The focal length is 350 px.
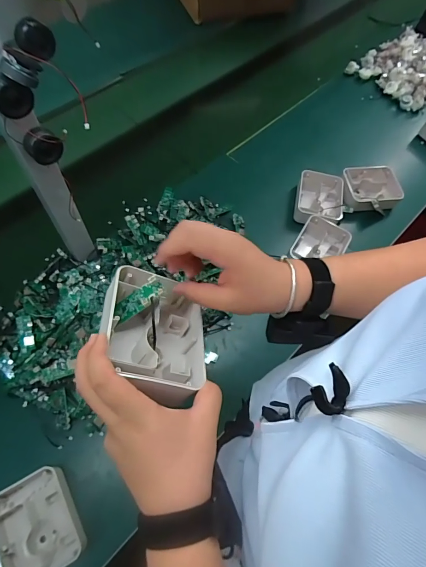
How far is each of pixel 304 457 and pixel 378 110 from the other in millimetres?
1044

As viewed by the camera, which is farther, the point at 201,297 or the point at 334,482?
the point at 201,297

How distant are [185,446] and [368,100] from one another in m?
1.053

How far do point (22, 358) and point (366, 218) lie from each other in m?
0.751

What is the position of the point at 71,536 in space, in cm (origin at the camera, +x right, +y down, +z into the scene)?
(-19.7, 35.3, 48.2)

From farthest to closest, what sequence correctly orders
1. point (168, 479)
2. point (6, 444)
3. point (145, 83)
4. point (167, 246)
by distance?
point (145, 83), point (6, 444), point (167, 246), point (168, 479)

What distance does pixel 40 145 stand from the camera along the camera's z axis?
406 millimetres

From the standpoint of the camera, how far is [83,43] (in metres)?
0.923

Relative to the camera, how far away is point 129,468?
269 millimetres

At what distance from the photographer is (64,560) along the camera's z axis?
18.30 inches

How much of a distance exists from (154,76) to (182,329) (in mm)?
1049

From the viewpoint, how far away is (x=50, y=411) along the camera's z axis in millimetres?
565

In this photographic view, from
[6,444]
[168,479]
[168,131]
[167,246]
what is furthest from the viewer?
[168,131]

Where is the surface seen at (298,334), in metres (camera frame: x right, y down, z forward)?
(0.094, 0.056, 0.379)

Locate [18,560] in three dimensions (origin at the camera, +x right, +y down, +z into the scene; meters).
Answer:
(-0.267, 0.380, 0.473)

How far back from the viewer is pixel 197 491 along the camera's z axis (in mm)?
263

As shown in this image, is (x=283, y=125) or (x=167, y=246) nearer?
(x=167, y=246)

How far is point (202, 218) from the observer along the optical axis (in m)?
0.736

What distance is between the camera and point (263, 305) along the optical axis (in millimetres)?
341

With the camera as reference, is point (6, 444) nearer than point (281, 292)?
No

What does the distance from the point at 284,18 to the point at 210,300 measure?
1178 mm

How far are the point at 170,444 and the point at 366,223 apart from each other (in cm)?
70.1

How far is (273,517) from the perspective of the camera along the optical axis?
0.720ft
